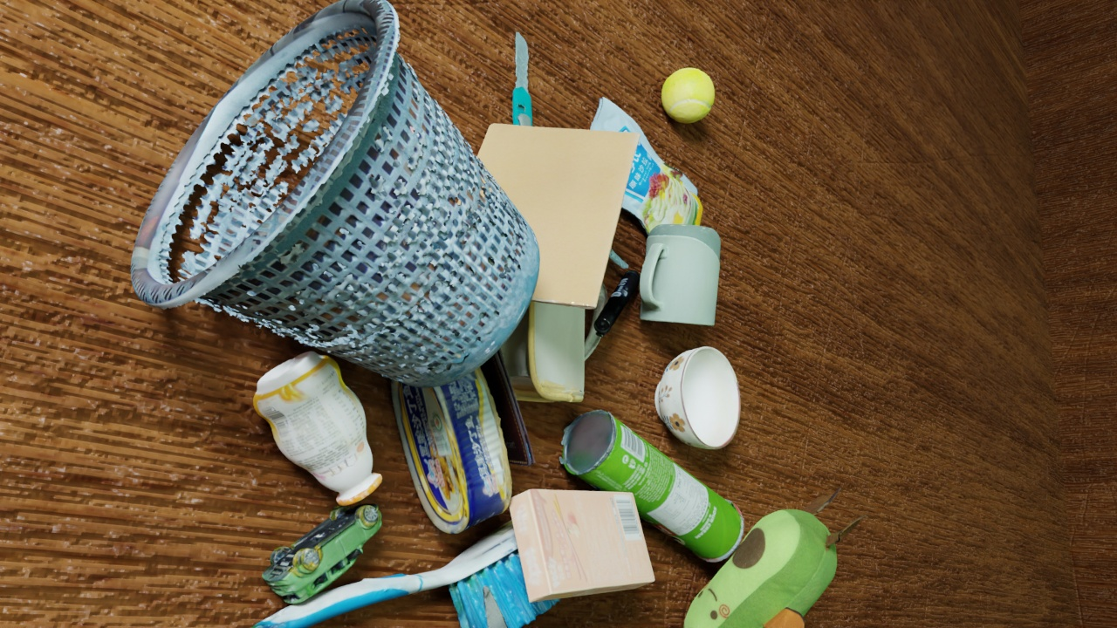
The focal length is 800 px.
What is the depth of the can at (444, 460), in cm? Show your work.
Endpoints: (424, 387), (460, 532)
Actual size ≈ 12.0 cm
Size in pixels = √((460 − 424)² + (532 − 387)²) = 149 px
Distance from the camera = focal length × actual size ÷ size in pixels = 800 × 12.0 ÷ 149 = 64.4 cm
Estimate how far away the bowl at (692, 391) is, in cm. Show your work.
Endpoints: (702, 346), (702, 449)
Actual size ≈ 11.5 cm
Size in pixels = 449 − 346 = 103 px
Distance from the camera = focal length × actual size ÷ size in pixels = 800 × 11.5 ÷ 103 = 89.3 cm
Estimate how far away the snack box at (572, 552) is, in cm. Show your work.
Endpoints: (516, 545), (646, 545)
Actual size ≈ 11.2 cm
Size in pixels = 646 − 516 = 130 px
Distance from the camera = focal length × actual size ÷ size in pixels = 800 × 11.2 ÷ 130 = 68.9 cm
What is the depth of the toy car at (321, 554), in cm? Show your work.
Endpoints: (270, 588), (381, 513)
Actual size ≈ 9.6 cm
Size in pixels = √((381 − 270)² + (588 − 513)²) = 134 px
Distance from the camera = focal length × actual size ÷ size in pixels = 800 × 9.6 ÷ 134 = 57.3 cm
